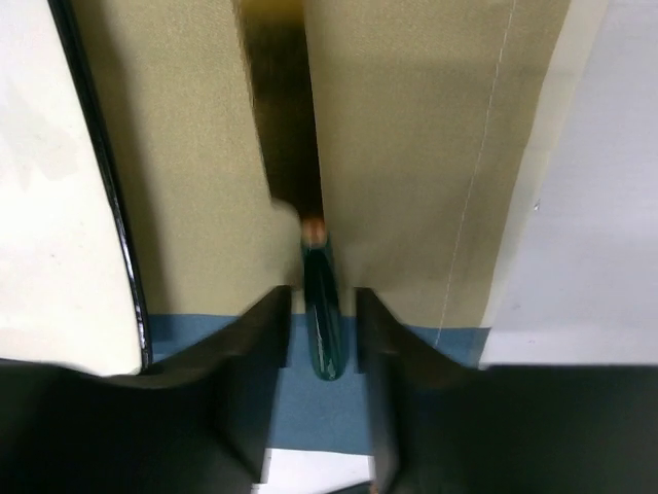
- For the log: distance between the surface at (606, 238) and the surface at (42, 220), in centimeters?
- 19.0 cm
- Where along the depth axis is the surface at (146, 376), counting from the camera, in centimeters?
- 6.9 cm
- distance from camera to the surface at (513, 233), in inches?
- 5.4 in
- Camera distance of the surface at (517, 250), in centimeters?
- 14.4 cm
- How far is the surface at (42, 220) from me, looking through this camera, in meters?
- 0.129 m
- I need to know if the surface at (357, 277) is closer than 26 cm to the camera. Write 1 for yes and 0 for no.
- 1
